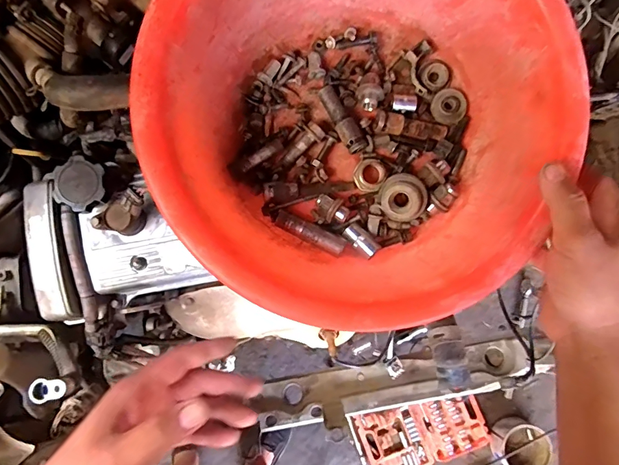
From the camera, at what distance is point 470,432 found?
4.284 ft

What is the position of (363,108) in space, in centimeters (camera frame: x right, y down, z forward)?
(5.8, -13.2, 43.2)

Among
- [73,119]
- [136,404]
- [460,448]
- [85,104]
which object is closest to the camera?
[136,404]

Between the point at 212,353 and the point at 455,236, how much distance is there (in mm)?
257

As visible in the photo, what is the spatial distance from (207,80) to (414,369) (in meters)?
0.746

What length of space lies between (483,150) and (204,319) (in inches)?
17.05

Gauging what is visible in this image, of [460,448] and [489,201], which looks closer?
[489,201]

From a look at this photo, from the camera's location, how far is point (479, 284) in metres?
0.330

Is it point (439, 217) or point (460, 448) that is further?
point (460, 448)

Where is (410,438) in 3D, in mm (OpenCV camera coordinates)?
(326, 664, 1311)

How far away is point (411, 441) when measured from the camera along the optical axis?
1.308 metres

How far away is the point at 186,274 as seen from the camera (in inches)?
19.86

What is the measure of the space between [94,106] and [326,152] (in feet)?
0.780

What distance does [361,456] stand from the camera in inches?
51.63

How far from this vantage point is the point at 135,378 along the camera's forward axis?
316 millimetres

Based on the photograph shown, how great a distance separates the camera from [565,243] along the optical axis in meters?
0.298

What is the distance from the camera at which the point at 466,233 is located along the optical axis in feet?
1.301

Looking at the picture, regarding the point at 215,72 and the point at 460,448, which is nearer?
the point at 215,72

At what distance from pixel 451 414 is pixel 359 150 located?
1.184 meters

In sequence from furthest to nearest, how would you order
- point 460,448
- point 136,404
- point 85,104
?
point 460,448 > point 85,104 > point 136,404

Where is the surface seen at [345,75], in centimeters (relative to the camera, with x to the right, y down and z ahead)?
(3.9, -17.0, 44.1)

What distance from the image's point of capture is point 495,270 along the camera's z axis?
1.093 feet

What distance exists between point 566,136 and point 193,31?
0.331 metres
